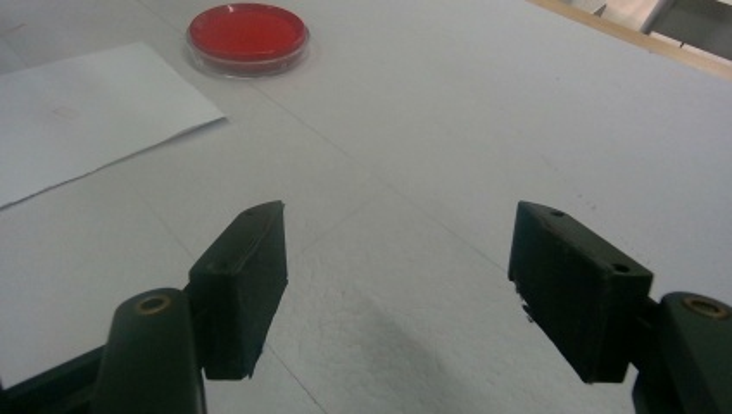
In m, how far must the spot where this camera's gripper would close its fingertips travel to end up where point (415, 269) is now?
0.05

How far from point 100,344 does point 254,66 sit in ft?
0.56

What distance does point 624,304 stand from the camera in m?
0.07

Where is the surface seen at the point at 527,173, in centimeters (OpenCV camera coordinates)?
(8.9, -1.8, 20.6)

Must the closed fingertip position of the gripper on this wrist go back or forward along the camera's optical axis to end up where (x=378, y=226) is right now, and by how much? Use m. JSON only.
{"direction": "forward", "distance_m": 0.059}

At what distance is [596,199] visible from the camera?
0.651 ft

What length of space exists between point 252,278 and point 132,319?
0.02 m

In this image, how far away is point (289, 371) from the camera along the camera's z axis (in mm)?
128

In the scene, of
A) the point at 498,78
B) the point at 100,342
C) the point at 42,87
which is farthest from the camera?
the point at 498,78

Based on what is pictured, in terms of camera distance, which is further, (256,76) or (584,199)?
(256,76)

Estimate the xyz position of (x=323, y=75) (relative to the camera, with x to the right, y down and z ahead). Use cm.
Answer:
(-2.8, -8.7, 24.8)

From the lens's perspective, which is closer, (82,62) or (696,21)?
(82,62)

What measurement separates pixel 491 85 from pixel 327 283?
189 millimetres

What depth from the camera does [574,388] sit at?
0.13 m

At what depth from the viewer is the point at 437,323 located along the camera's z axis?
0.14m

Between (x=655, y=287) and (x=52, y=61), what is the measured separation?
350 millimetres

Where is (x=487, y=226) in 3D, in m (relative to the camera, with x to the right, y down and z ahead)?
(0.058, 0.010, 0.178)

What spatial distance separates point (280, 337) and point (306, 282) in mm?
24

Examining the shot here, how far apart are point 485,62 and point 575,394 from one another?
0.23m

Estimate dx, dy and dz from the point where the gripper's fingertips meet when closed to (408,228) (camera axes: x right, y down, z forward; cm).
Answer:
(1.1, 0.4, 6.1)

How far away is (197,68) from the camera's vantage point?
23.8 centimetres

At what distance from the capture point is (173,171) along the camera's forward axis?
180mm

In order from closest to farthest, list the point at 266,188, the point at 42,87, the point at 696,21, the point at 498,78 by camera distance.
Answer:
the point at 266,188, the point at 42,87, the point at 498,78, the point at 696,21

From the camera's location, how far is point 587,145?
22.8 cm

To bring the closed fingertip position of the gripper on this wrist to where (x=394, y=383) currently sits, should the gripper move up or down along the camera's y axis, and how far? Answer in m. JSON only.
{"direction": "down", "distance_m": 0.055}

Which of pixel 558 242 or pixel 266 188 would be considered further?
pixel 266 188

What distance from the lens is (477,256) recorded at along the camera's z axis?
167 mm
